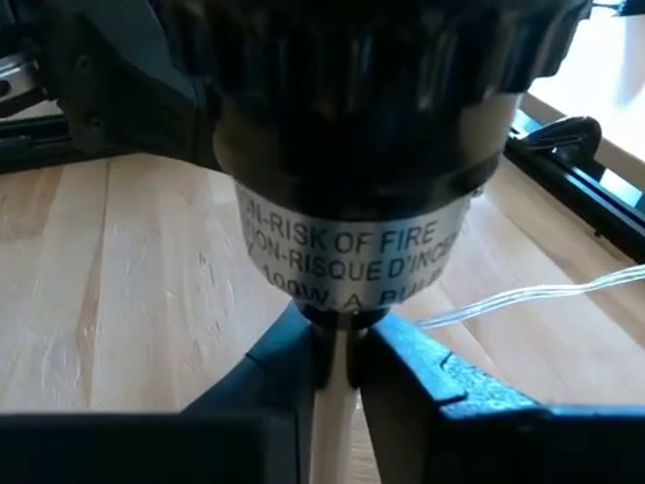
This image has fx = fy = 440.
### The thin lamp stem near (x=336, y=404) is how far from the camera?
approximately 9.3 centimeters

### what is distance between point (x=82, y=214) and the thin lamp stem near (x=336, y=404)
approximately 30.0 centimeters

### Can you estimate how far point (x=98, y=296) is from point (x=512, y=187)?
approximately 31.4 centimeters

